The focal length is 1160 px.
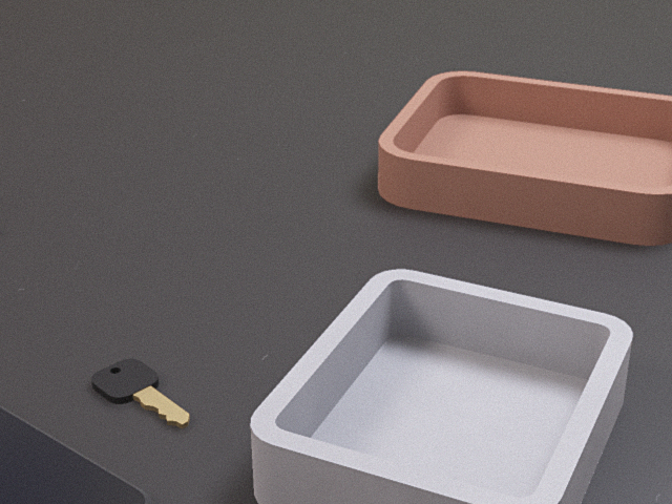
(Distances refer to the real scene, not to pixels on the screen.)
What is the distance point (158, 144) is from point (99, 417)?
24.2 centimetres

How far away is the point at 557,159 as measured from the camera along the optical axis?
604 mm

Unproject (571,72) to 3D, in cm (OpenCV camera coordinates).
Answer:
(14.8, -11.2, 72.5)

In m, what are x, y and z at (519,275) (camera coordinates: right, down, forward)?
(0.080, 0.010, 0.505)

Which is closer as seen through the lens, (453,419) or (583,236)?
(453,419)

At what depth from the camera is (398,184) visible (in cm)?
55.9

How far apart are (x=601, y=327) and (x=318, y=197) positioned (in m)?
0.194

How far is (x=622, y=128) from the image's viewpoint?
63.0 centimetres

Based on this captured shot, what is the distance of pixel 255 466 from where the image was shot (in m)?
0.372

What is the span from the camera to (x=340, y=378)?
41.8cm

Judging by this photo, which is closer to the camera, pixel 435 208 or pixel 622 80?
pixel 435 208

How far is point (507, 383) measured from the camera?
0.430 metres

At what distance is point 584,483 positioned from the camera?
37.4 centimetres

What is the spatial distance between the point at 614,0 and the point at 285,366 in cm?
52.4

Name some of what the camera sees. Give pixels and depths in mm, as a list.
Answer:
- key (138, 387): 429 mm
- tray (547, 144): 621 mm

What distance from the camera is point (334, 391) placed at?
0.415 m

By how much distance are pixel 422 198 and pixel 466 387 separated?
0.150 metres

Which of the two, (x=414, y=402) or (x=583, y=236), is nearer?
(x=414, y=402)
